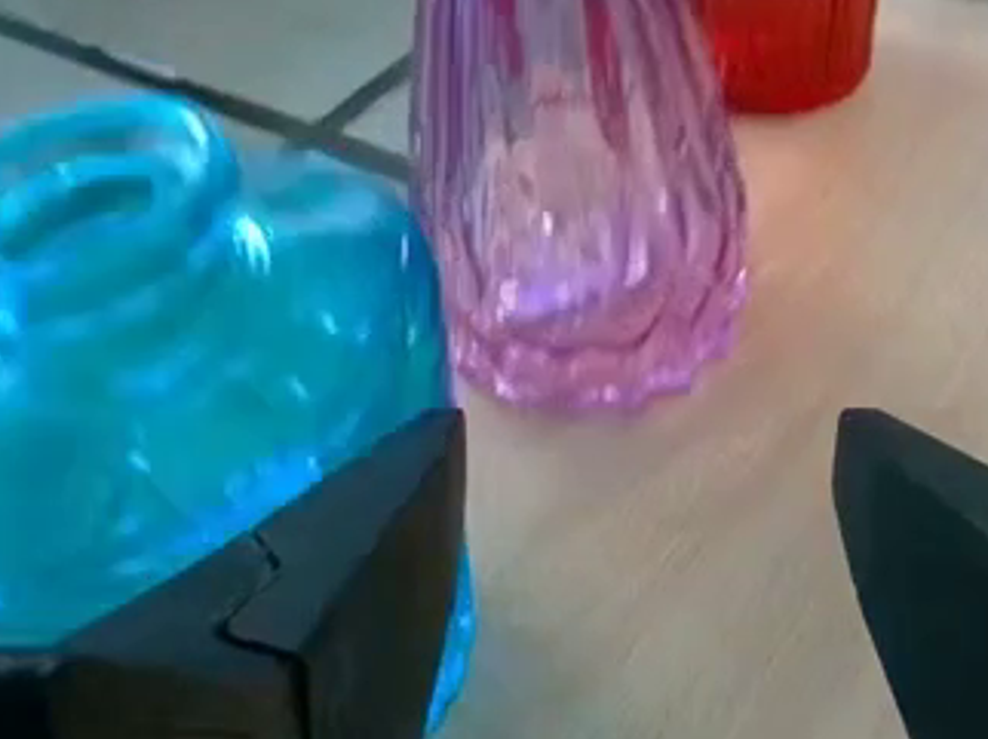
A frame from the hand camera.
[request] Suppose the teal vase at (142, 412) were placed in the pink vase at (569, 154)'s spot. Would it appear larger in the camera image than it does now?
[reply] no
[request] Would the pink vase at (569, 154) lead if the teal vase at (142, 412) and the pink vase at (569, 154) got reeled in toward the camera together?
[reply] no
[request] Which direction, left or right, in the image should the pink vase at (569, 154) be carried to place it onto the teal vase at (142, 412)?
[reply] left
